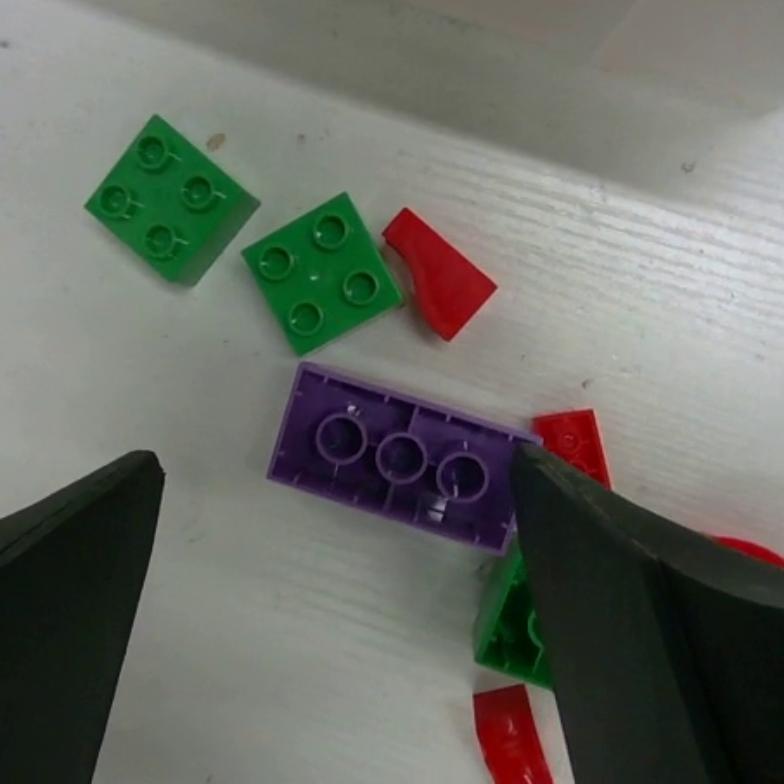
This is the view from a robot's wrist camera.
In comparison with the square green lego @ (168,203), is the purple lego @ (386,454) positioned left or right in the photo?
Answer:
right
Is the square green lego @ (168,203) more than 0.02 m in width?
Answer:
yes
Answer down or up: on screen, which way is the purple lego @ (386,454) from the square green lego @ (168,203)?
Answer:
down
